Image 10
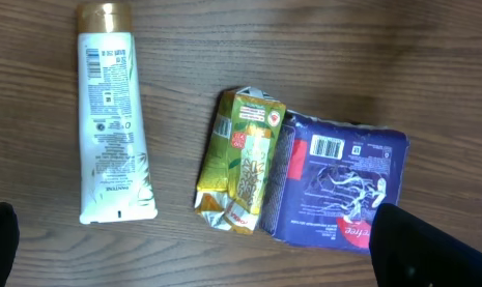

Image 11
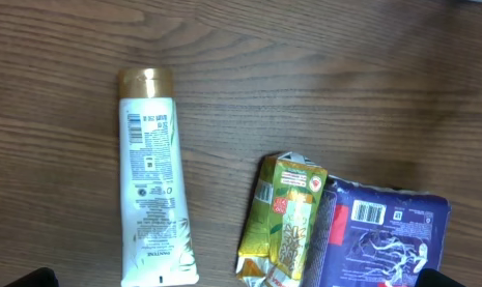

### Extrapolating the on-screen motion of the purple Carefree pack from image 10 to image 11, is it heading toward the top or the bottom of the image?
The bottom.

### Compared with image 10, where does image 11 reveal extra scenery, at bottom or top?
Top.

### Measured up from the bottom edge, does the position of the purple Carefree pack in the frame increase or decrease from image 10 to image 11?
Decrease.

